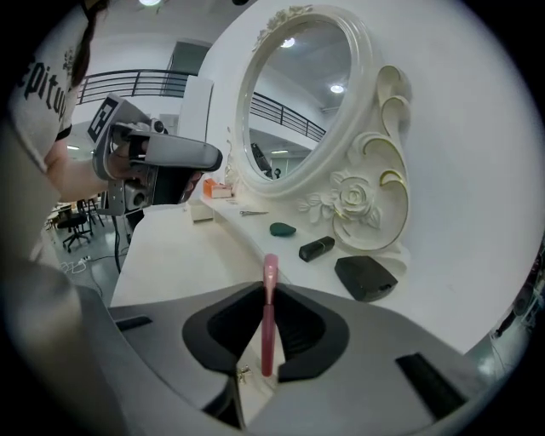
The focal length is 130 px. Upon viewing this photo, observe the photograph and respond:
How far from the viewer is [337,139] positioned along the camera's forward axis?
17.3 cm

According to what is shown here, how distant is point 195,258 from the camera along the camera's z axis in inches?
10.66

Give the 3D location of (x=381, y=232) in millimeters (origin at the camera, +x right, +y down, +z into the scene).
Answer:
(155, 20, 153)

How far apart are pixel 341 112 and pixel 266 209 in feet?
0.958

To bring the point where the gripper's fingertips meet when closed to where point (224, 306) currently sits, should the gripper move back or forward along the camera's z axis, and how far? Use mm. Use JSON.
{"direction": "back", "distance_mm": 44}

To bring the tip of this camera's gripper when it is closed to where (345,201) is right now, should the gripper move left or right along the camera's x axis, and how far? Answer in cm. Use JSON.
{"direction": "right", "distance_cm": 11.5}

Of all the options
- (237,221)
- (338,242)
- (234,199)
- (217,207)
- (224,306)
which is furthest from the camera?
(234,199)

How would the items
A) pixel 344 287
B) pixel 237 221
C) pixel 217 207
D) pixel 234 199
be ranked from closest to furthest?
pixel 344 287
pixel 237 221
pixel 217 207
pixel 234 199

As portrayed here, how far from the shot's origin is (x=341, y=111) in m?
0.156

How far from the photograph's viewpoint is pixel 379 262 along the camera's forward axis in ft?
0.510

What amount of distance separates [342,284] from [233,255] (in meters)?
0.246

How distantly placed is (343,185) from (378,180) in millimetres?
53

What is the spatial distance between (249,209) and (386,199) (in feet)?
1.102

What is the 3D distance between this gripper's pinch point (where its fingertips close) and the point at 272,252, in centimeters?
8.3

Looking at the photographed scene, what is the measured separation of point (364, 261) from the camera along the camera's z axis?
151 millimetres

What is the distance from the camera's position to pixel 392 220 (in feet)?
0.449

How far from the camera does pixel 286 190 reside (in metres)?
0.286

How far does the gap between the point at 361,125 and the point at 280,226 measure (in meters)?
0.225

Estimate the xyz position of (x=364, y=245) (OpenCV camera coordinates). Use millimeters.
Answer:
(141, 42, 174)

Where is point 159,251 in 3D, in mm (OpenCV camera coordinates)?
(-298, 86, 265)

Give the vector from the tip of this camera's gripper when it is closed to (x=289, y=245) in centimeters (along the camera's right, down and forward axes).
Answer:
(3.3, -0.8, 10.6)

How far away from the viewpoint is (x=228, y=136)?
1.681 feet

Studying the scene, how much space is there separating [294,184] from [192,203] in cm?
41.0

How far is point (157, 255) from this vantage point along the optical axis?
24.8 centimetres

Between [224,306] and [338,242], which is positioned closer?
[224,306]

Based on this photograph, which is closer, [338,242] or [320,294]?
[320,294]

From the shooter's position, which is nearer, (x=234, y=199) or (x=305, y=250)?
(x=305, y=250)
